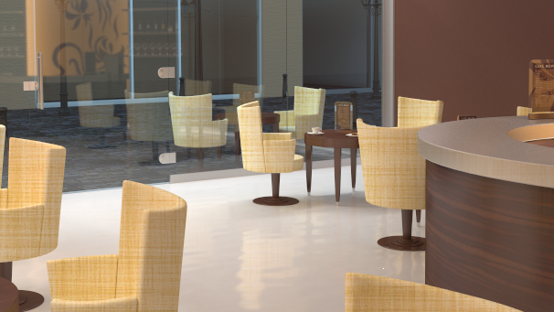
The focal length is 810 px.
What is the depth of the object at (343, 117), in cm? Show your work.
Opposite edges: (344, 101), (344, 130)
Real span ≈ 30.6 cm
Apparent span = 130 - 101 = 29 px
Depth = focal length * real span / apparent span = 810 * 30.6 / 29 = 854.7 cm
